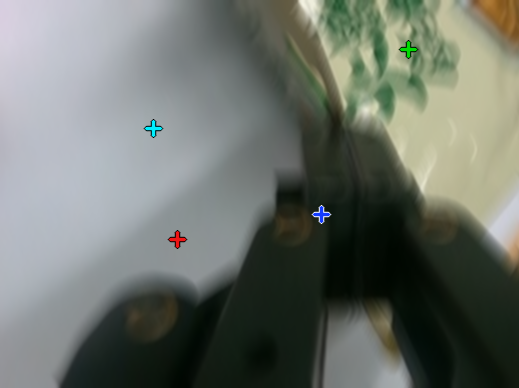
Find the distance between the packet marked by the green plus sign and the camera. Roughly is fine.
It's 13 cm away.
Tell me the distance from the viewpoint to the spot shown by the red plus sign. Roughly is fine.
12 cm or so.
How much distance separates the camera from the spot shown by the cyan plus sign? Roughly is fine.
It's roughly 12 cm from the lens.
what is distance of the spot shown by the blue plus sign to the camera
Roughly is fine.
Somewhere near 9 cm.
